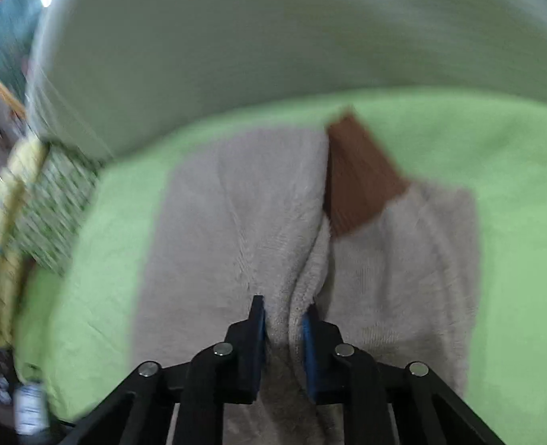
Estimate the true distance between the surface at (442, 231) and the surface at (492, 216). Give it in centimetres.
Looks like 4.7 centimetres.

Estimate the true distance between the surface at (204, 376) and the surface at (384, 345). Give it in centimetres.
Looks like 9.3 centimetres.

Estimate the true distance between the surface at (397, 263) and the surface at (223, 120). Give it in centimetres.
Looks like 23.7 centimetres.

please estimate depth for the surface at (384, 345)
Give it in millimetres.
Somewhere near 107 millimetres.

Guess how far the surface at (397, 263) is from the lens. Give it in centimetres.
About 12.5 centimetres from the camera.

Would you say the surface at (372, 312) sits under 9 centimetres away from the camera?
No.

